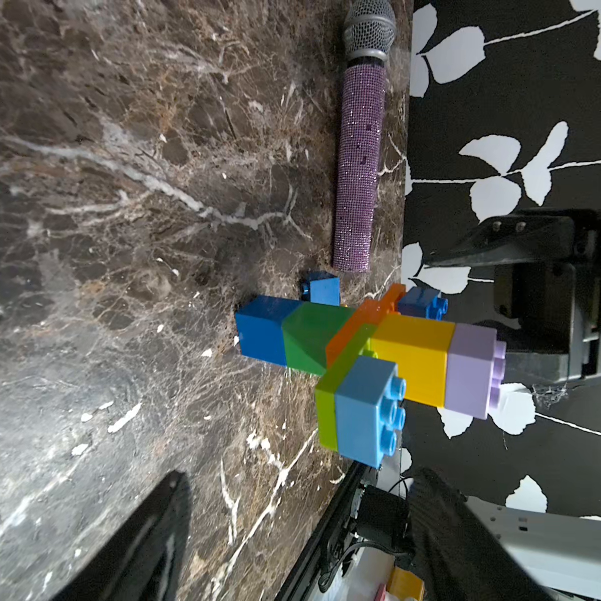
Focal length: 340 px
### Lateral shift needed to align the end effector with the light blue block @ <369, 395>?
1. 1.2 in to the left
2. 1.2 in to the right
2

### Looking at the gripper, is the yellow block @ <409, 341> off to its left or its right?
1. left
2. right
2

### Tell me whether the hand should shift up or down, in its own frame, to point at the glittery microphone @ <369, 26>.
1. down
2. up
2

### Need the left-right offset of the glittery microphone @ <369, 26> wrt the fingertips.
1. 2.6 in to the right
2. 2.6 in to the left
1

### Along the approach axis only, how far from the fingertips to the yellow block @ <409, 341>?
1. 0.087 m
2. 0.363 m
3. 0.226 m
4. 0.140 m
1

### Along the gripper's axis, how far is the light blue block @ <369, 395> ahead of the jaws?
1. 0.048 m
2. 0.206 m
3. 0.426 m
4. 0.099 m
1

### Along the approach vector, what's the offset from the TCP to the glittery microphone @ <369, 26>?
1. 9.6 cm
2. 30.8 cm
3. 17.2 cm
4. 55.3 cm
2

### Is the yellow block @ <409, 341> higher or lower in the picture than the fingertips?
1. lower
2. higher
2

